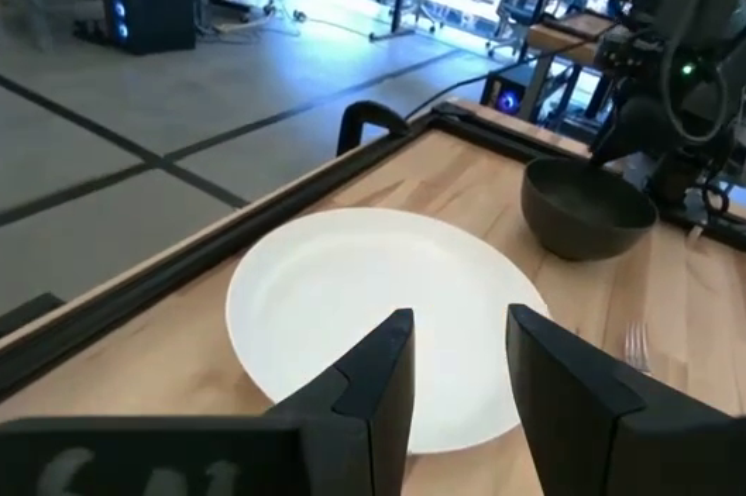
the metal fork relative to gripper: right by 8 inches, down by 7 inches and forward by 11 inches
tool-frame move to the black frame rail: left by 10 inches, down by 4 inches and forward by 5 inches
forward TCP travel left to the white plate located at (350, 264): 11 inches
the white plate lateral side relative to the gripper: left
side offset from the gripper to the bowl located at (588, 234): right by 6 inches
